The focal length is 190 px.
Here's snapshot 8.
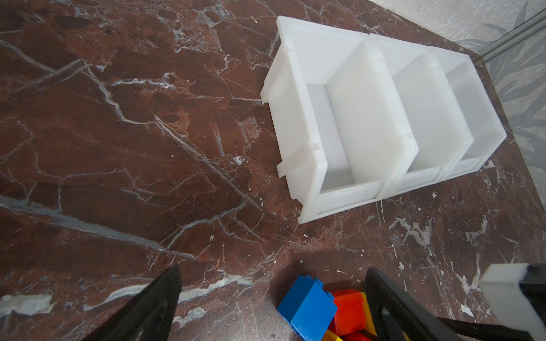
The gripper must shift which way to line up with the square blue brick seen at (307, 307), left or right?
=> right
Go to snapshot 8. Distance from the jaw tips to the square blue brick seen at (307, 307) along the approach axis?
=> roughly 1.5 inches
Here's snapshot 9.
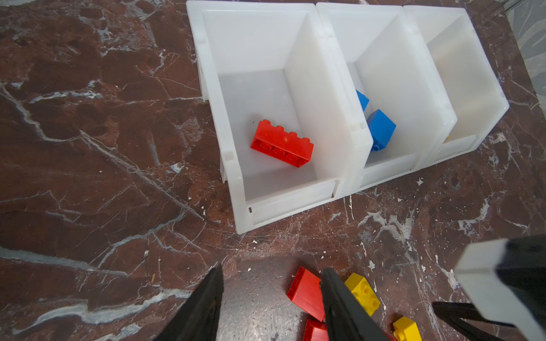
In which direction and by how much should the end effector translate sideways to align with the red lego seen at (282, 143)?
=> right by 0.5 inches
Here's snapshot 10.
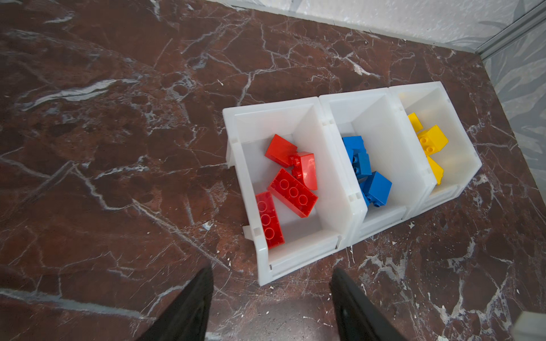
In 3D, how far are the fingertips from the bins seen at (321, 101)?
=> roughly 8.1 inches
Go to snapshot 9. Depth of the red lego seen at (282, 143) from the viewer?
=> roughly 7.8 inches
